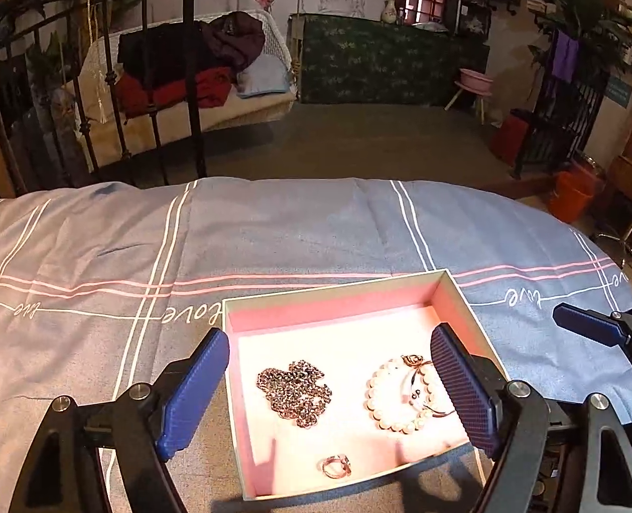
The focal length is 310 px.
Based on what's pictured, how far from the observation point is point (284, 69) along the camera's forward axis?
131.5 centimetres

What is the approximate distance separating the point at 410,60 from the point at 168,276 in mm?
2640

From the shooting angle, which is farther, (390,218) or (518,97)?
(518,97)

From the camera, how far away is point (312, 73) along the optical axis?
6.738 feet

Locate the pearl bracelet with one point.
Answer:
(393, 397)

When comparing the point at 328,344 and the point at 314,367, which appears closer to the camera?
the point at 314,367

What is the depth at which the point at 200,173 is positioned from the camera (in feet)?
3.00

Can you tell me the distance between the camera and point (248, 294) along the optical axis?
30.2 cm

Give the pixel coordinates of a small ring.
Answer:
[336, 466]

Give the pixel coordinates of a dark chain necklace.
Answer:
[294, 391]

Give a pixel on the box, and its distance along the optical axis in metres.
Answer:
(331, 295), 0.254 metres

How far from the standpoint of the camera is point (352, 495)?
17.0cm

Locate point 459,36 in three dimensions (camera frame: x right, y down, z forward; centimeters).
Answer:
(132.0, -206.4, 211.7)

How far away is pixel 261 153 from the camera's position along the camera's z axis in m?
1.60

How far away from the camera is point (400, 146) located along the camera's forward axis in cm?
176.5

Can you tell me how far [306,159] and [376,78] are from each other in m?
1.25

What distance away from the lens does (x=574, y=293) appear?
0.31m

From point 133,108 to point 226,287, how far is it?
4.101 ft

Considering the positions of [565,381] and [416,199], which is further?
[416,199]

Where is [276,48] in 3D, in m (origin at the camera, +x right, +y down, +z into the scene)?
(-0.233, -1.141, 1.416)

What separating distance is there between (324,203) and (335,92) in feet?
7.12
